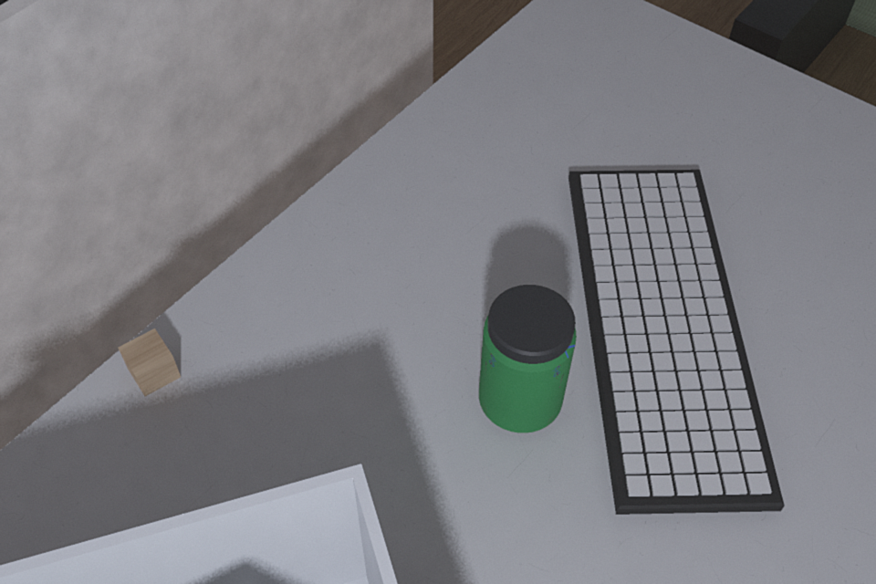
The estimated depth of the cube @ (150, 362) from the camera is 81 cm.
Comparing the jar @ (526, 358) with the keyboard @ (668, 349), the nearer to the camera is the jar.
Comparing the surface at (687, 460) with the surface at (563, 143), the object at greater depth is the surface at (563, 143).
